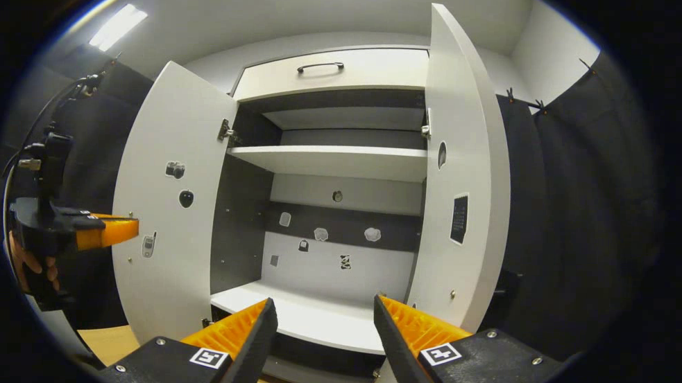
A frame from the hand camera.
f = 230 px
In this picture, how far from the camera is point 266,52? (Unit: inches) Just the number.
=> 62.9
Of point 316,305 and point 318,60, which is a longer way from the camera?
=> point 316,305
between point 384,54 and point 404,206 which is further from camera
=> point 404,206
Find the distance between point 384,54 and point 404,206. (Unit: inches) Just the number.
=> 18.0
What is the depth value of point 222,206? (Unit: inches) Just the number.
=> 19.8
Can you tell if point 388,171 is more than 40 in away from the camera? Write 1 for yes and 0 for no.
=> 0
